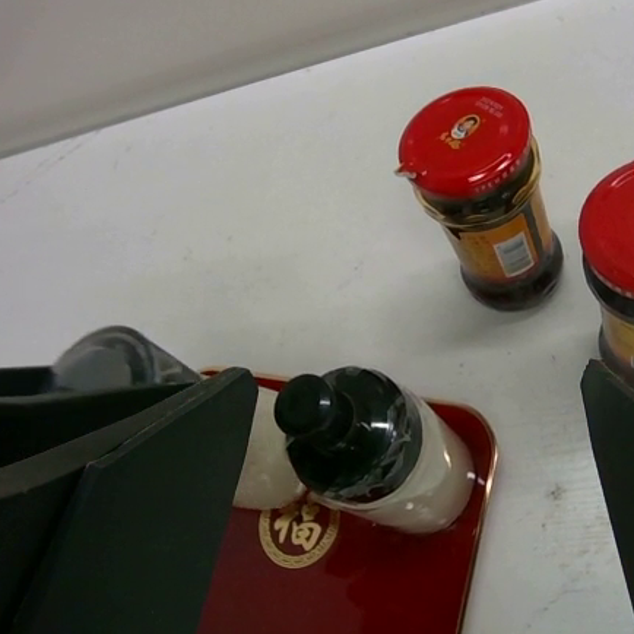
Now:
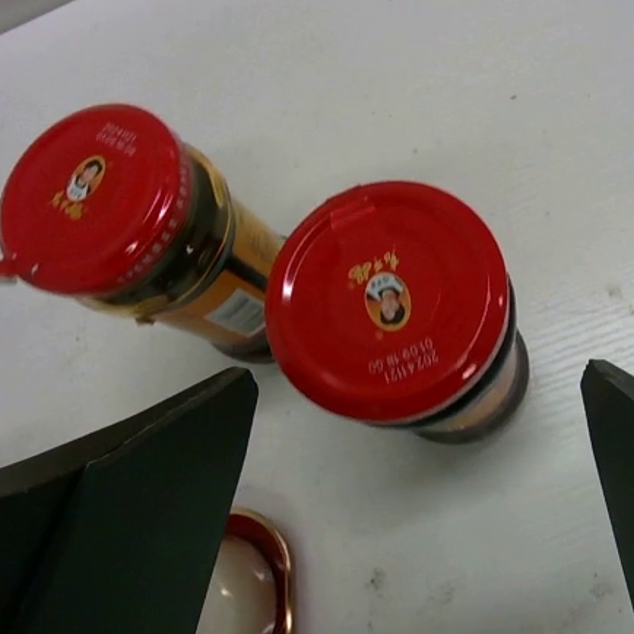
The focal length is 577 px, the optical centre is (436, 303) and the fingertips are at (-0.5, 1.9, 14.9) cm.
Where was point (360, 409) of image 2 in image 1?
out of view
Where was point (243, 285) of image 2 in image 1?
[525, 230]
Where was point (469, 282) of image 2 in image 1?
out of view
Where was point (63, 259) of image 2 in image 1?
[440, 171]
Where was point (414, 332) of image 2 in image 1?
out of view
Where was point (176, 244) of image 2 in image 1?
[500, 187]
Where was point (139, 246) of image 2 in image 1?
[483, 178]
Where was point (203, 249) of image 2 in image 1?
[518, 192]
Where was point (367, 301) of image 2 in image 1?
out of view
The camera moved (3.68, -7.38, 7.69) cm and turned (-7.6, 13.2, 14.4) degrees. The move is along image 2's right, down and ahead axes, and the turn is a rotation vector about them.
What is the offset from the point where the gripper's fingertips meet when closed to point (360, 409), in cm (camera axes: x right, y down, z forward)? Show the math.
Same point in image 1: out of view, so can't triangulate
Estimated depth ≈ 14.3 cm
Right of the camera = (x − centre x) × depth ÷ focal length = (360 − 436) × 14.3 ÷ 577 = -1.9 cm
Down from the camera = (y − centre y) × depth ÷ focal length = (409 − 303) × 14.3 ÷ 577 = 2.6 cm
Offset = (right, down, depth) − fingertips = (-1.9, 2.6, 14.3) − (-0.5, 1.9, 14.9) = (-1.4, 0.7, -0.6) cm
Is that point where the fingertips would close? yes
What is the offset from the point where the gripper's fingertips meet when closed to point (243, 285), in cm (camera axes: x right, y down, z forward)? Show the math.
Same point in image 1: (525, 230)
Lens distortion: small
Corrected for the turn = (525, 230) rotated by (7.6, -13.2, -14.4) degrees = (362, 148)
Shift in y = 148 − 285 = -137 px
Pixels from centre = 148 − 303 = -155 px
Depth = (focal length × move down − pixels from centre × move ahead) ÷ shift = (577 × (-7.38) − (-155) × 7.69) ÷ (-137) = (-4258.26 − (-1191.95)) ÷ (-137) = -3066.31 ÷ (-137) = 22.4 cm
Right of the camera = (x − centre x) × depth ÷ focal length = (243 − 436) × 22.4 ÷ 577 = -7.5 cm
Down from the camera = (y − centre y) × depth ÷ focal length = (285 − 303) × 22.4 ÷ 577 = -0.7 cm
Offset = (right, down, depth) − fingertips = (-7.5, -0.7, 22.4) − (-0.5, 1.9, 14.9) = (-7.0, -2.6, 7.5) cm
Is that point where the fingertips would close? no
